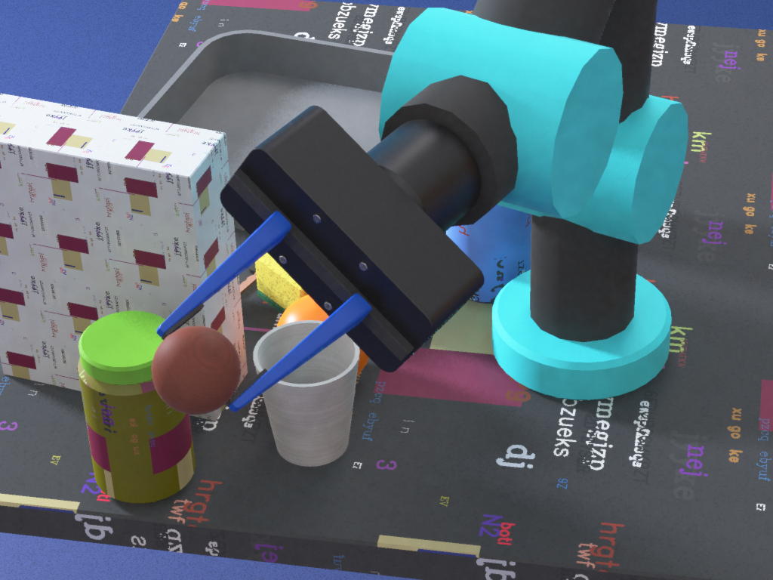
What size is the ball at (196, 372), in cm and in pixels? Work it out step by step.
Real size: about 4.2 cm
Edges: (196, 326), (196, 414)
Size in the image = 414 - 326 = 88 px
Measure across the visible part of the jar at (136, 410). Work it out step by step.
Real size: about 13.1 cm
Edges: (121, 312), (151, 502)
Size in the image = sqrt((151 - 121)^2 + (502 - 312)^2) = 192 px
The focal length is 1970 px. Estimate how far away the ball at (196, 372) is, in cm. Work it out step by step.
Depth = focal length * real size / size in the image = 1970 * 4.2 / 88 = 94.0 cm
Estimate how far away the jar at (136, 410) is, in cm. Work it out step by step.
Depth = focal length * real size / size in the image = 1970 * 13.1 / 192 = 134.4 cm
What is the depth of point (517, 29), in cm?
111.9
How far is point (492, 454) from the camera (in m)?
1.37
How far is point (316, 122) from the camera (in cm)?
102.8
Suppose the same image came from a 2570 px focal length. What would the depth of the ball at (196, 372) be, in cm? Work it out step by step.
Depth = focal length * real size / size in the image = 2570 * 4.2 / 88 = 122.7 cm
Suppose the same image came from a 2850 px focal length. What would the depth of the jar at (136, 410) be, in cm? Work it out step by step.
Depth = focal length * real size / size in the image = 2850 * 13.1 / 192 = 194.5 cm
